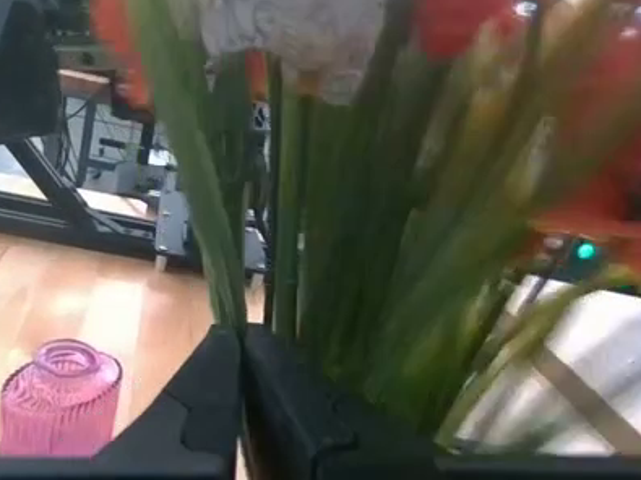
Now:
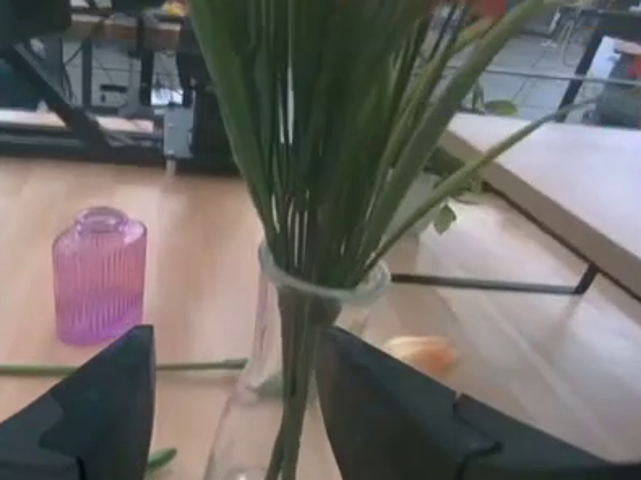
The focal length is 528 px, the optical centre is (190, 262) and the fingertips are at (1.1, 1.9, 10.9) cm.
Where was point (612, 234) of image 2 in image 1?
out of view
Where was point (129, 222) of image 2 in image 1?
[100, 365]
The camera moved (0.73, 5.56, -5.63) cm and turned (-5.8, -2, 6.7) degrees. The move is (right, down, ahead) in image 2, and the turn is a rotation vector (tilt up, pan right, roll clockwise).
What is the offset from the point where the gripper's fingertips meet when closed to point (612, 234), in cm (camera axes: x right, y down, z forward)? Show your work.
Same point in image 1: out of view, so can't triangulate
Estimated depth: about 21.7 cm
Right of the camera: about 17.6 cm
Down from the camera: about -1.2 cm
Offset = (right, down, depth) - fingertips = (17.6, -1.2, 21.7) - (1.1, 1.9, 10.9) = (16.5, -3.1, 10.8) cm
Between the fingers? no
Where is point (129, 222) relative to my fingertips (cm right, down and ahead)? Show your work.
Same point in image 1: (100, 365)
Lens distortion: small
With the camera's turn undone = (100, 365) rotated by (5.8, 2, -6.7) degrees = (129, 319)
Shift in y = 319 - 222 = 97 px
Pixels from centre = 319 - 262 = 57 px
Depth = (focal length * move down - pixels from centre * move ahead) / shift = (528 * 5.56 - 57 * (-5.63)) / 97 = (2935.68 - (-320.91)) / 97 = 3256.59 / 97 = 33.6 cm
Right of the camera = (x - centre x) * depth / focal length = (129 - 190) * 33.6 / 528 = -3.9 cm
Down from the camera = (y - centre y) * depth / focal length = (222 - 262) * 33.6 / 528 = -2.5 cm
Offset = (right, down, depth) - fingertips = (-3.9, -2.5, 33.6) - (1.1, 1.9, 10.9) = (-5.0, -4.4, 22.7) cm
Between the fingers? no
